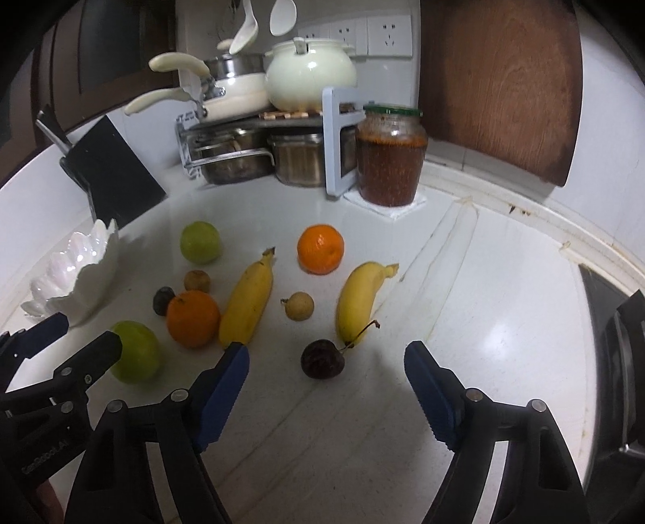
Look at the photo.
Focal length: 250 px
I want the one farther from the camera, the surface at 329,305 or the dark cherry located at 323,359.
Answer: The surface at 329,305
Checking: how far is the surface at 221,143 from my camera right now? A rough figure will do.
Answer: About 39 cm
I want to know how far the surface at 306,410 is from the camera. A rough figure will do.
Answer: About 15 cm
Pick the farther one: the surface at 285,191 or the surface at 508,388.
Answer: The surface at 285,191
